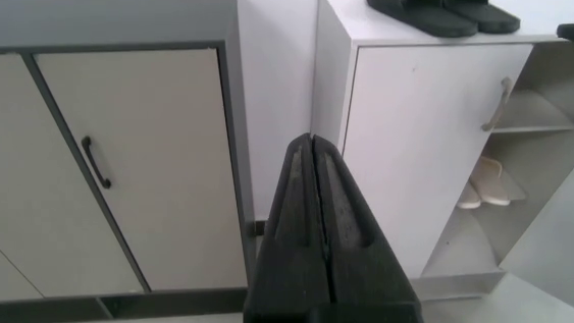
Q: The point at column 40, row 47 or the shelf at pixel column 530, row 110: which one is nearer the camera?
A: The point at column 40, row 47
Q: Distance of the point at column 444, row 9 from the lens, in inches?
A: About 19.7 in
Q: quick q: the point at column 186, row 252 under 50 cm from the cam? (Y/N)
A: N
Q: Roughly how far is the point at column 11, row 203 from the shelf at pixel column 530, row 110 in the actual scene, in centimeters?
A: About 103.2 cm
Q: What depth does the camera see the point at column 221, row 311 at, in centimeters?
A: About 95.1 cm
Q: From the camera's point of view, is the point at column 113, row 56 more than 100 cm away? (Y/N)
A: N
